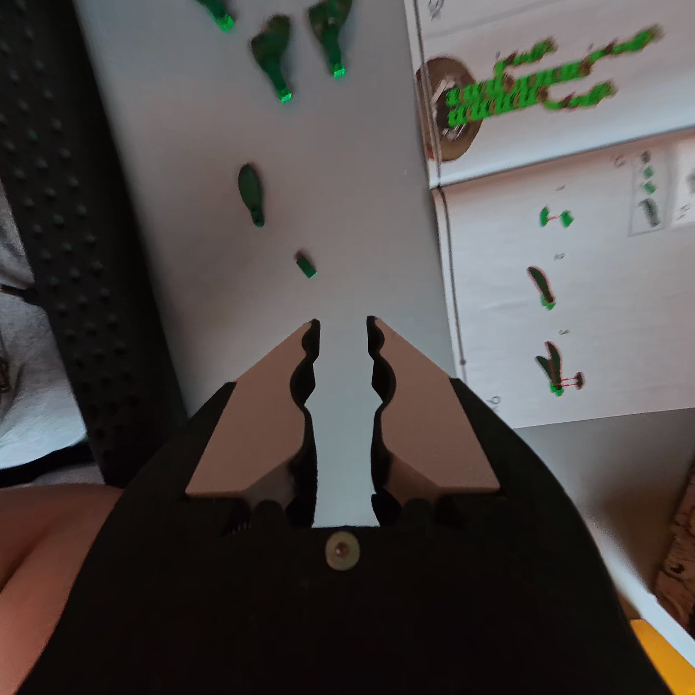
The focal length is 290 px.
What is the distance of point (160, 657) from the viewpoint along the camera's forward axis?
0.040 meters

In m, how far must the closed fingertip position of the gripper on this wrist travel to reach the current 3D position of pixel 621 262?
0.209

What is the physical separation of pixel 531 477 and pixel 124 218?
0.307 m

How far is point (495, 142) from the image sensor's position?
203 mm

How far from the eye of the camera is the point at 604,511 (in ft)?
0.762

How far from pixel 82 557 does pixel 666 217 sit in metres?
0.441

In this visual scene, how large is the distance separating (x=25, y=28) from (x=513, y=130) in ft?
1.192

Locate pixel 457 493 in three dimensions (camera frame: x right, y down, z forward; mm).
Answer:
(24, 32, 63)

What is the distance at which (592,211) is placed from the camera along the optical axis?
0.203m

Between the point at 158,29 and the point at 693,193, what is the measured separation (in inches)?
15.85

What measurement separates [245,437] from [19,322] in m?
0.334

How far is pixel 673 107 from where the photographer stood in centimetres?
18.8

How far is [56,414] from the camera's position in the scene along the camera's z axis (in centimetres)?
31.4

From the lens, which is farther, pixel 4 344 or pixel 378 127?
pixel 4 344

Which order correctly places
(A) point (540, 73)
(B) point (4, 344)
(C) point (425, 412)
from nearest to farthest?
(C) point (425, 412)
(A) point (540, 73)
(B) point (4, 344)

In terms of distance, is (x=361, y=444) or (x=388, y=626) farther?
(x=361, y=444)

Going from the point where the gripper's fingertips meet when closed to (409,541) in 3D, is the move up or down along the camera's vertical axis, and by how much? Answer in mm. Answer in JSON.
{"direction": "down", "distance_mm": 47}

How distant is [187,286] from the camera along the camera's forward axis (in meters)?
0.248

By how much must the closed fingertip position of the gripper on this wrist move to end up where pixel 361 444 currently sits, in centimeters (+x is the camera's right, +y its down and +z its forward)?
(1.3, 9.6, 9.6)

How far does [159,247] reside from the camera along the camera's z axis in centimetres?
24.7

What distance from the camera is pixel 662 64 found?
18.5cm

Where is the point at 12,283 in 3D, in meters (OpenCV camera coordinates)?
(-0.300, -0.057, 0.261)

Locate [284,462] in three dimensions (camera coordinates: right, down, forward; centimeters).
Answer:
(-1.5, 2.7, 6.9)

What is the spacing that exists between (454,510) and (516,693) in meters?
0.025

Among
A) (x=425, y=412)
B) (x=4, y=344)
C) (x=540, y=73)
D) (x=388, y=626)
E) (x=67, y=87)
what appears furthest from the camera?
(x=4, y=344)

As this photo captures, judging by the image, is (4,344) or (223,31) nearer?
(223,31)

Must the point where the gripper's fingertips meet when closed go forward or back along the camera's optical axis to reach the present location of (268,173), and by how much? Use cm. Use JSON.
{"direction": "forward", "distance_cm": 7.6}
